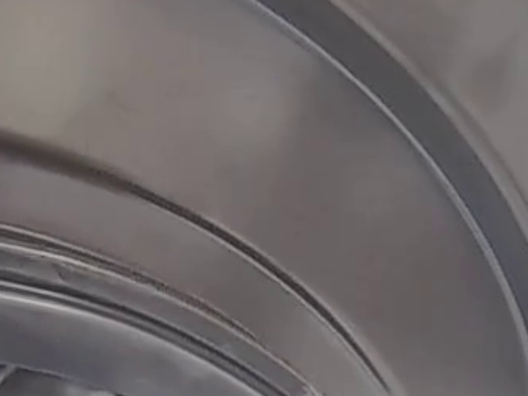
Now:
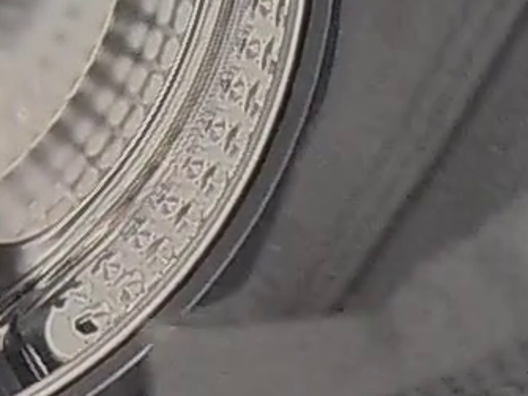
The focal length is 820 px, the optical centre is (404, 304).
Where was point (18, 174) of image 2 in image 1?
out of view
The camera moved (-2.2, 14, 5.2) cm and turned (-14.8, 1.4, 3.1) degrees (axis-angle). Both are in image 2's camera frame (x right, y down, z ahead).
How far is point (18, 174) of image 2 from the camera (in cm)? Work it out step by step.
Match in image 1: out of view, so can't triangulate
Depth by eye ~ 45.9 cm
